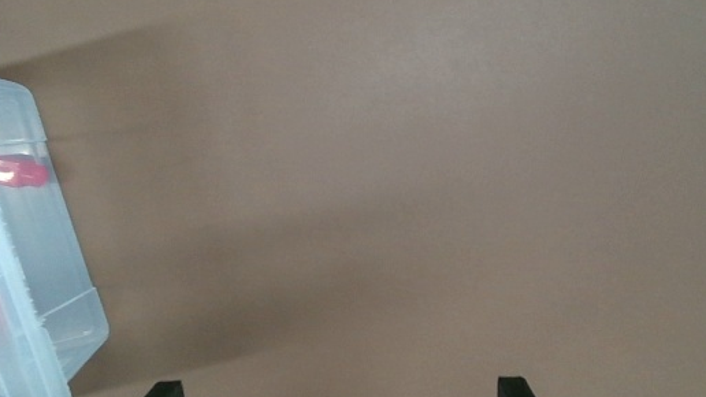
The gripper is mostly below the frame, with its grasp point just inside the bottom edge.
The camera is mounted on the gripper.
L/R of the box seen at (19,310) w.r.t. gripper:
left
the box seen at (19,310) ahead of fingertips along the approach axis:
24.3 cm
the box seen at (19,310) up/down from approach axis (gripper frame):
5.8 cm down
